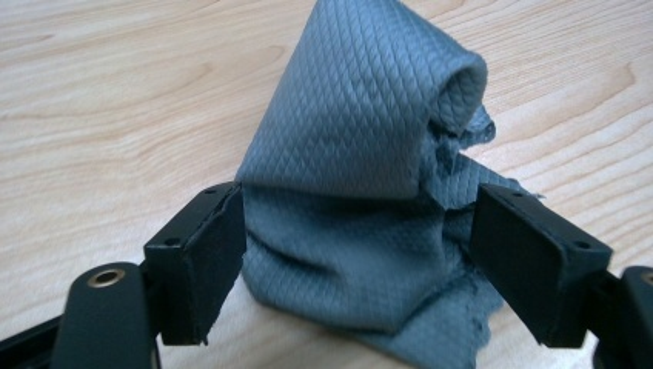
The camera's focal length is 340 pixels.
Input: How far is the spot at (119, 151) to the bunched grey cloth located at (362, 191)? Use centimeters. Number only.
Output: 11.5
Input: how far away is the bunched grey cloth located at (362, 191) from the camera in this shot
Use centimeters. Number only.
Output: 10.7
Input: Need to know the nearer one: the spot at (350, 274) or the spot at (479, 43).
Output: spot at (350, 274)
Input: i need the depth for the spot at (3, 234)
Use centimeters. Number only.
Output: 12.7
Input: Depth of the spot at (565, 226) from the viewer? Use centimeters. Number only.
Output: 7.3
